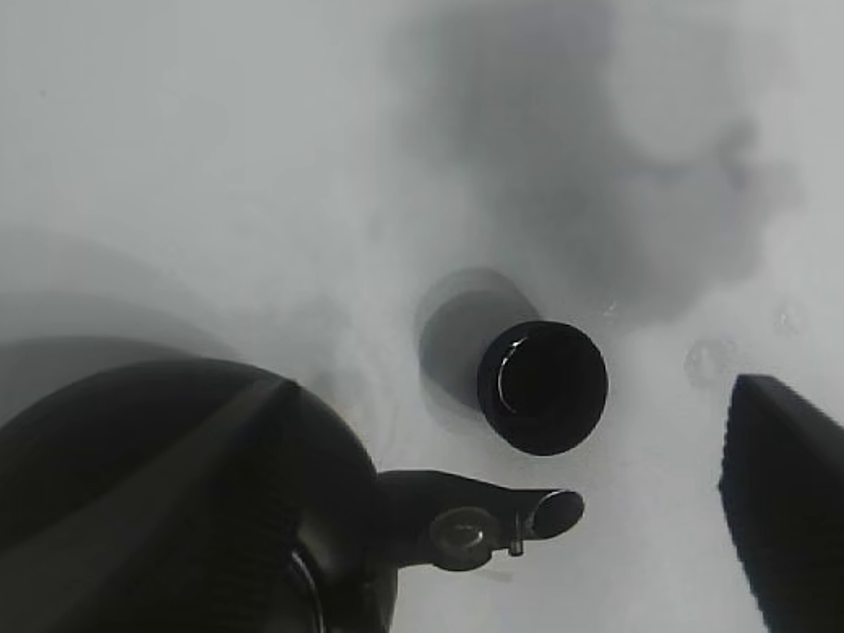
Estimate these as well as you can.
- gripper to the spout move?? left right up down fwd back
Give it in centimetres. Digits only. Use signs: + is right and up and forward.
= (-1.9, -11.0, +10.9)
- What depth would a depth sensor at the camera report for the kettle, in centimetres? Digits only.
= 8.3
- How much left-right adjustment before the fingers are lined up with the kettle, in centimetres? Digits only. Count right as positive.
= -3.3
